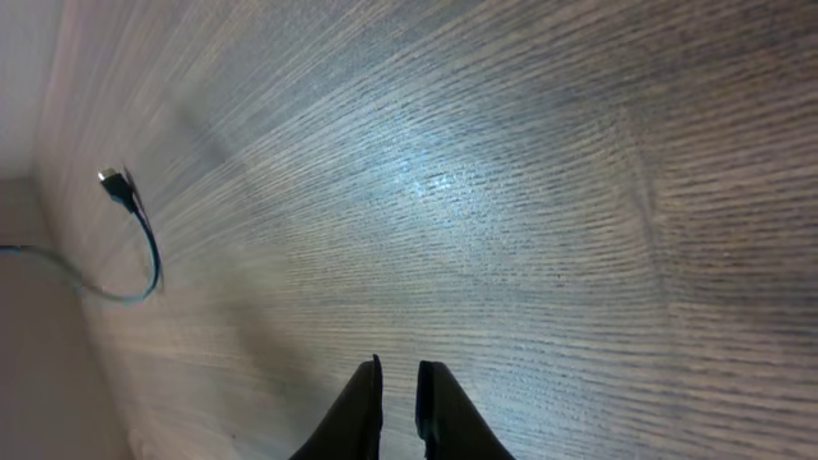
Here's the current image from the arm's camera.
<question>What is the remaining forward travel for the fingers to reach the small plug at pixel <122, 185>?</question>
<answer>32.9 cm</answer>
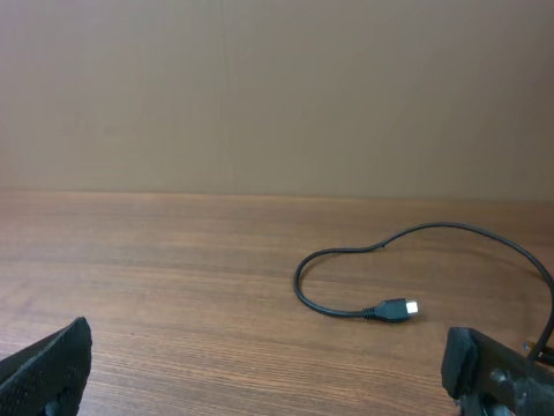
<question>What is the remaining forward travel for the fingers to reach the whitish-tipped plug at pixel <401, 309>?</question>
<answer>20.7 cm</answer>
